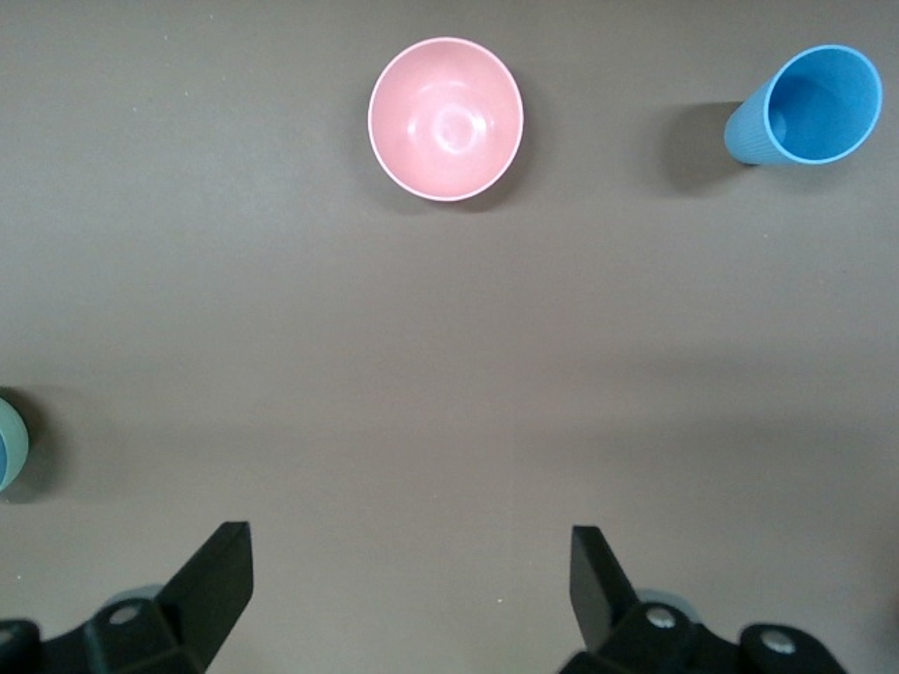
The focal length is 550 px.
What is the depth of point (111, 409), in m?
0.605
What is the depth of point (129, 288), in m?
0.578
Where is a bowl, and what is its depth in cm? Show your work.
Pixel: (444, 106)
Endpoints: (445, 37), (445, 200)
Apparent size = 200 − 37 = 163 px
Real size ≈ 13.7 cm
Depth = focal length × real size / apparent size = 550 × 13.7 / 163 = 46.2 cm
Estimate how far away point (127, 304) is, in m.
0.581
